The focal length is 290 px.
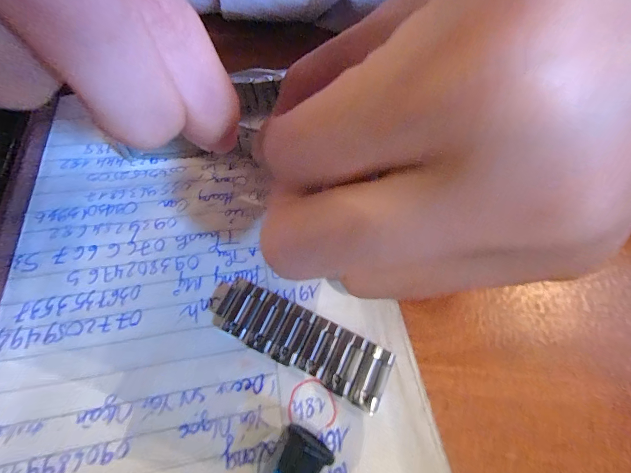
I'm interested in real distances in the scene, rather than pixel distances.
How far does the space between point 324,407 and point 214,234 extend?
5.5cm

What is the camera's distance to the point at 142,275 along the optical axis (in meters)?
0.081

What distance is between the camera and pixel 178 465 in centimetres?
6.2

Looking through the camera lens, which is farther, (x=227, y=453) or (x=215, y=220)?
(x=215, y=220)

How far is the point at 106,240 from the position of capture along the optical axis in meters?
0.085

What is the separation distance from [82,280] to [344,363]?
7.3cm

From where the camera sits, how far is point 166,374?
2.77 inches

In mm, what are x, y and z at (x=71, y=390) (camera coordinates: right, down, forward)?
(-56, 35, 68)

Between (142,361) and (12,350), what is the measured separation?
0.030 m

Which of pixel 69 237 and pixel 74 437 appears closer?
pixel 74 437

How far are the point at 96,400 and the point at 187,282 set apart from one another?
3.2 centimetres

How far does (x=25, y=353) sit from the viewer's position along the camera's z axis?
0.230 feet

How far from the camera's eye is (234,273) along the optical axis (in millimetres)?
83

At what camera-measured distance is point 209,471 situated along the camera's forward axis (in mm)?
62

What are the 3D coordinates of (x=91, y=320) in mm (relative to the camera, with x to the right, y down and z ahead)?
(-57, 21, 75)

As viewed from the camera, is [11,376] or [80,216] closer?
[11,376]

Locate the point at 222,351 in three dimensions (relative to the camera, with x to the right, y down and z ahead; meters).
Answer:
(-0.023, 0.029, 0.074)

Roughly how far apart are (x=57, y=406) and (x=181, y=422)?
0.028 m

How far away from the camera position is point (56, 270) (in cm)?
8.0

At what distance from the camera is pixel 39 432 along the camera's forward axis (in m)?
0.063

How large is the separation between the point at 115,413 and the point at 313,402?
45 millimetres
